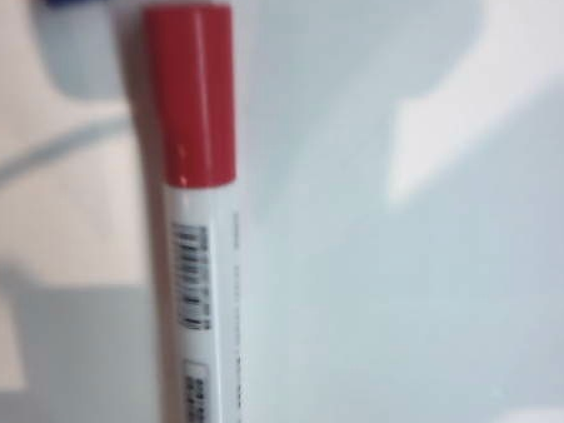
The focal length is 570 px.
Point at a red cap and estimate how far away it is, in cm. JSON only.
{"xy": [188, 35], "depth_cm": 9.5}
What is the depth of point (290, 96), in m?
0.11
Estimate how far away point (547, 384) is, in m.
0.15
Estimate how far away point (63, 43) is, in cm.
10.7
